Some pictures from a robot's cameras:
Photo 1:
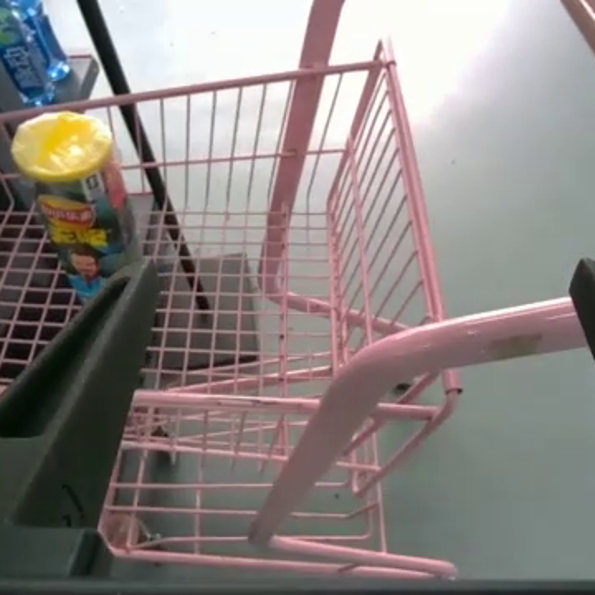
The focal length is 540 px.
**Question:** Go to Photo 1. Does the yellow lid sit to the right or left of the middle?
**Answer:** left

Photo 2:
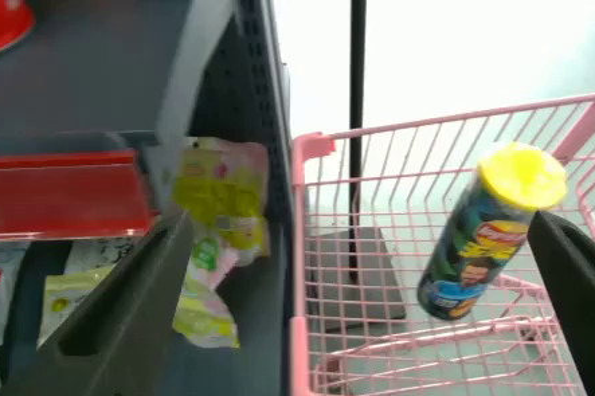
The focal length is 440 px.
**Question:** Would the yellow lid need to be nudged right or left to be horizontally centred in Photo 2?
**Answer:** left

